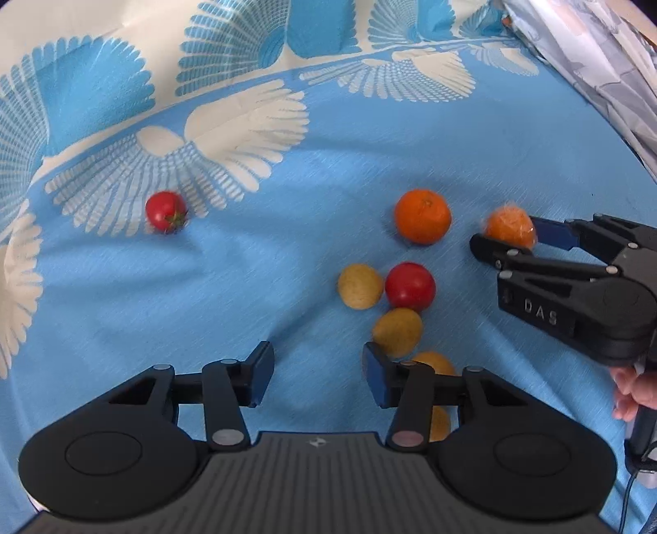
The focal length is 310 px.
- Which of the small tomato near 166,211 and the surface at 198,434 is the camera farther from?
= small tomato near 166,211
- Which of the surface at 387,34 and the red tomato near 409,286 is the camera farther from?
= surface at 387,34
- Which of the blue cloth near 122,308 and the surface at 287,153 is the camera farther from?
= surface at 287,153
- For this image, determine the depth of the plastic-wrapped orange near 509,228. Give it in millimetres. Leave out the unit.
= 173
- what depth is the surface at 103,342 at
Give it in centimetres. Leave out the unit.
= 16.4
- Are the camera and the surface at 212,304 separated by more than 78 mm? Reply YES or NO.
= YES.
